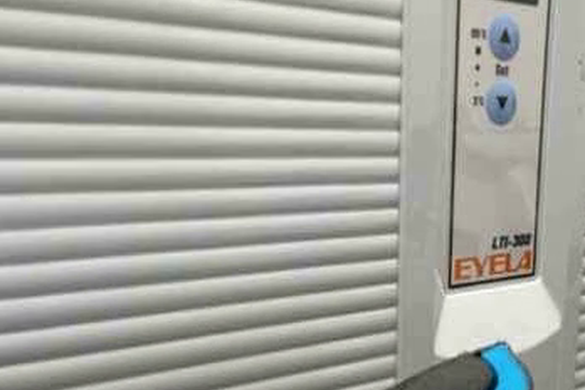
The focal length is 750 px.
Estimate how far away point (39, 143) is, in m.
0.150
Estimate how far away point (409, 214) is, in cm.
20.7
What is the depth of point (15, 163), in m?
0.148
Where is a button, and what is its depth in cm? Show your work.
Location: (503, 29)
Edge pixels: (504, 14), (504, 61)
Apparent span = 61 - 14 = 47 px
Real span ~ 1.3 cm
Depth = focal length * real span / apparent span = 750 * 1.3 / 47 = 20.7 cm
